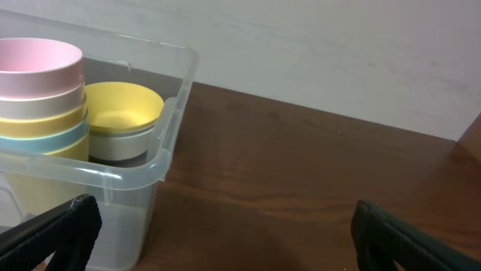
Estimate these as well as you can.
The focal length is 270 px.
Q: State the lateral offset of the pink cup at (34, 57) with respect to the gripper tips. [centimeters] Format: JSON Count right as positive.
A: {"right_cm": -15.5}
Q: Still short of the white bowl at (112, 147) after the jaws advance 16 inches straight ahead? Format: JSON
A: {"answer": false}
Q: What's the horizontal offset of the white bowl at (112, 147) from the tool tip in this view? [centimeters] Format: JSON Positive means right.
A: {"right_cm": -12.8}
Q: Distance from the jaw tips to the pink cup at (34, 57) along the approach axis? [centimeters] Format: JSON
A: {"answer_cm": 14.5}
